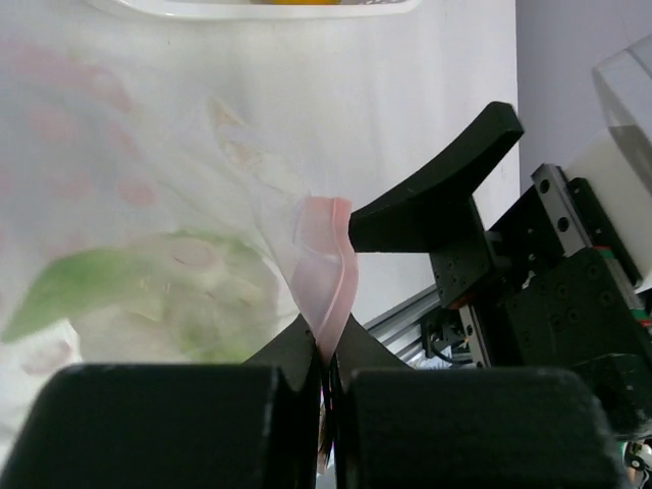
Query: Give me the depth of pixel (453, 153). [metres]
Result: Approximately 0.186 metres.
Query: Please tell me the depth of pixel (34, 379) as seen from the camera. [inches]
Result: 10.8 inches, roughly.
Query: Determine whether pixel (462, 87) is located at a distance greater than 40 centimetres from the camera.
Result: yes
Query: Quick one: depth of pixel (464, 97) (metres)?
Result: Close to 0.594 metres.
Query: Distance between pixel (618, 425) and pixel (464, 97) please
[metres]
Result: That's roughly 0.560 metres.
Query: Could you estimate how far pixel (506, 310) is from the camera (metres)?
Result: Looks like 0.175 metres.
